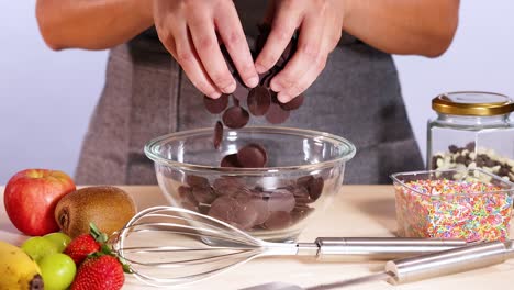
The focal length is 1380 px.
Tell me the distance from the viewpoint to the red apple. Answer: about 4.1ft
Tell me the distance from the viewpoint to the kiwi fruit. Answer: about 4.0ft
Tell me the distance from the viewpoint to the glass mixing bowl. Answer: about 3.9ft
Tell me the distance from the viewpoint to the strawberry seen at <81, 247>. Answer: about 3.7ft
Tell me the distance from the viewpoint to the surface at <301, 30>. Answer: about 4.0ft
Tell me the distance from the viewpoint to the surface at <178, 89>. Answer: about 5.0ft
Say whether the surface at <264, 106> is located less than 8ft from the camera that shot this. Answer: yes
What's the depth of the surface at <260, 219> in this frame? Answer: about 3.9ft
